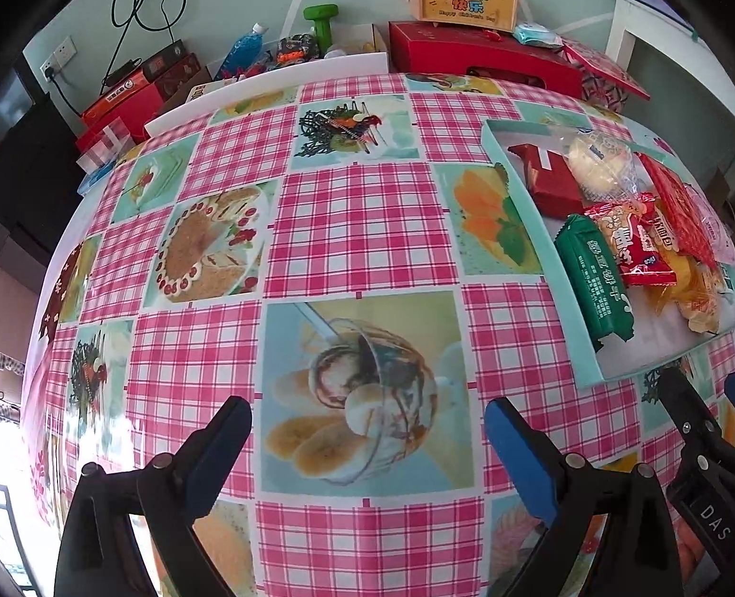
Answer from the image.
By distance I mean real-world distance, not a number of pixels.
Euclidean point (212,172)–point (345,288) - 20.4 cm
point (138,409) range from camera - 15.0 cm
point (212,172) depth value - 24.9 cm
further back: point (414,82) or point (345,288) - Point (414,82)
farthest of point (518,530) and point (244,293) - Point (244,293)
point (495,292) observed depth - 16.6 cm
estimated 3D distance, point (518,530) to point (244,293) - 22.1 cm
